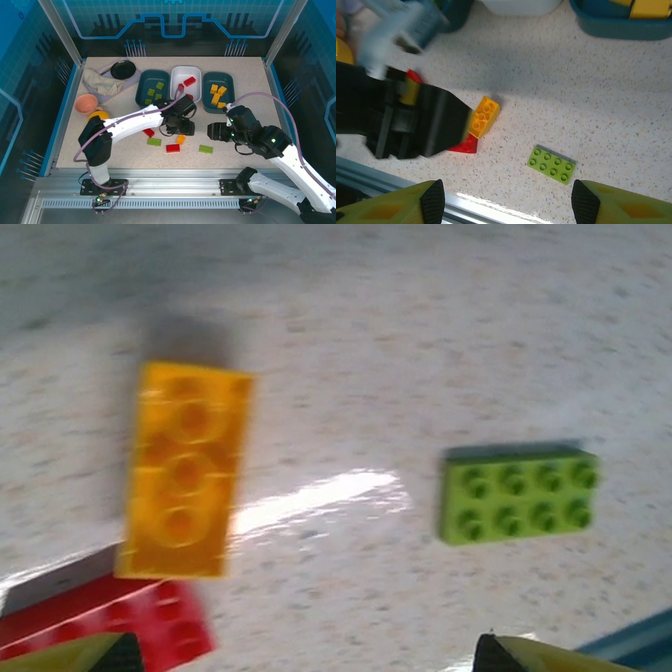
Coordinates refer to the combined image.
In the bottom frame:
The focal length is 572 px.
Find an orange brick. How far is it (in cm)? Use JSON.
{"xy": [183, 471], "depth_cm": 16.4}
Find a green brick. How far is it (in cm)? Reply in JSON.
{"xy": [517, 494], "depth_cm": 20.9}
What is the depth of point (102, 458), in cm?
17.7
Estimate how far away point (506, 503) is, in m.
0.213
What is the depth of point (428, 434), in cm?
20.6
